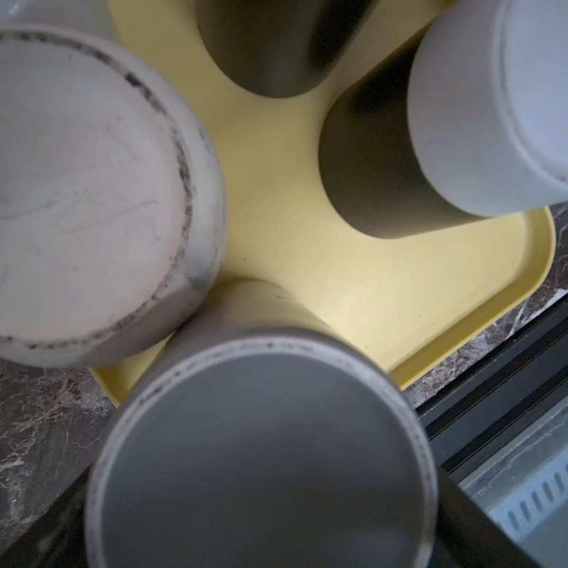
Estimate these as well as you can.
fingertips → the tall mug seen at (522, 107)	11.9 centimeters
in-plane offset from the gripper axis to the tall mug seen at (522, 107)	7.1 centimeters to the right; 8.9 centimeters up
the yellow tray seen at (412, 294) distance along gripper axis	11.1 centimeters
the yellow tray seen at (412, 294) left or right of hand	right
